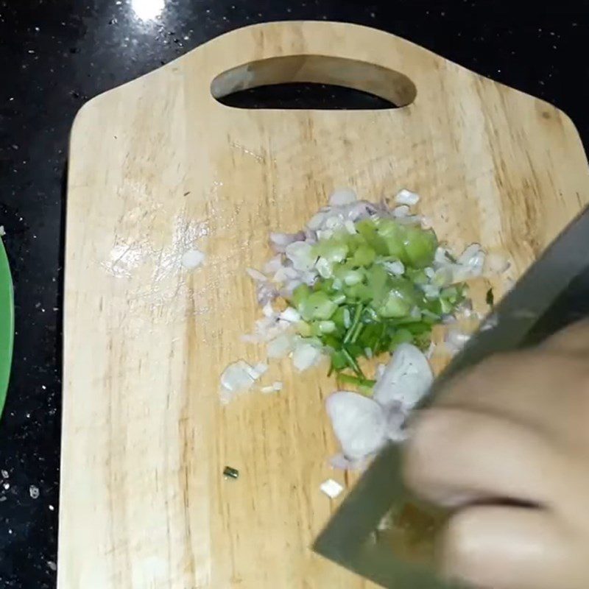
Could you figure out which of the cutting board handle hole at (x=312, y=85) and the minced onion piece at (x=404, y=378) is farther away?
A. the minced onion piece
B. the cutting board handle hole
B. the cutting board handle hole
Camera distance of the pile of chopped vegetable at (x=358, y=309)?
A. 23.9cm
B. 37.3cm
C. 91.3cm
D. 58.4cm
D. 58.4cm
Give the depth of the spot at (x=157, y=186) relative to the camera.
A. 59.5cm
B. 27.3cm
A. 59.5cm
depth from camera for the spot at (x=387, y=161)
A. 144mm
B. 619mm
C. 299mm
B. 619mm
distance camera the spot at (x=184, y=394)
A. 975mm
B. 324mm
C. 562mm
C. 562mm
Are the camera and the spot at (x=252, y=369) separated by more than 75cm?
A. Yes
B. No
B. No
